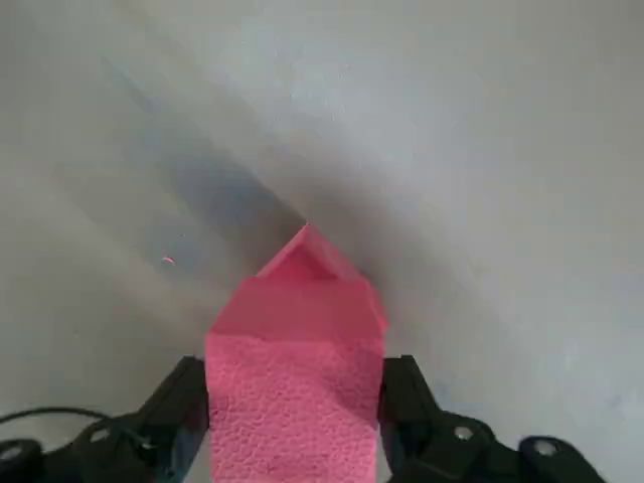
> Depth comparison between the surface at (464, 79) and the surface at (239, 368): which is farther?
The surface at (464, 79) is farther.
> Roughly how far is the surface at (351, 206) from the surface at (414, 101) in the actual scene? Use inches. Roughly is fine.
About 3 inches, straight-line.
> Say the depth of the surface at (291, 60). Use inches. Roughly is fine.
The depth is 9 inches.
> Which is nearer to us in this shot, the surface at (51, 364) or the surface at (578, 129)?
The surface at (578, 129), I think.
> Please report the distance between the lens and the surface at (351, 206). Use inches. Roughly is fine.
I'd estimate 9 inches.
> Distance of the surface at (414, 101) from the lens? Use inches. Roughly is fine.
Close to 9 inches.
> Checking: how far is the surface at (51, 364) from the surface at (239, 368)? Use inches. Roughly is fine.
They're about 9 inches apart.
